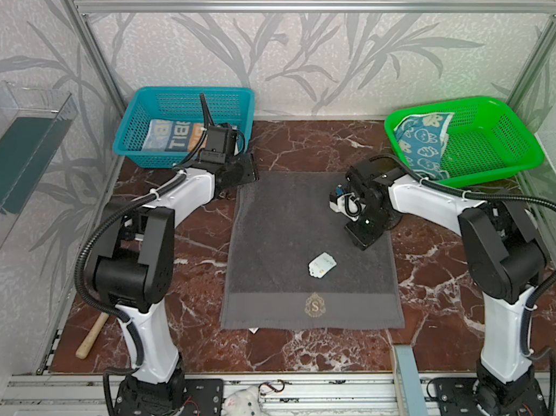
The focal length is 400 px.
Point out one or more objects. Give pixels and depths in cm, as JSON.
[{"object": "grey blue sponge block", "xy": [415, 406], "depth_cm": 69.8}, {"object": "white plush toy", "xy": [243, 411], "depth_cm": 70.7}]
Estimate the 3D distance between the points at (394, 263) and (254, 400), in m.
0.414
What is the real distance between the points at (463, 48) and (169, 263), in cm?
95.2
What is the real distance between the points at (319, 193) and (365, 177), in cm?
25.0
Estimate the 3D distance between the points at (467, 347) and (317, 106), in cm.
75.6
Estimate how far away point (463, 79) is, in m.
1.183
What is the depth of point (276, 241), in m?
0.960
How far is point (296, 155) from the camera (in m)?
1.157
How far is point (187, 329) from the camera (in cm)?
84.1
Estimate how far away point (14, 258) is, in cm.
80.1
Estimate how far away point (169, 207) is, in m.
0.555
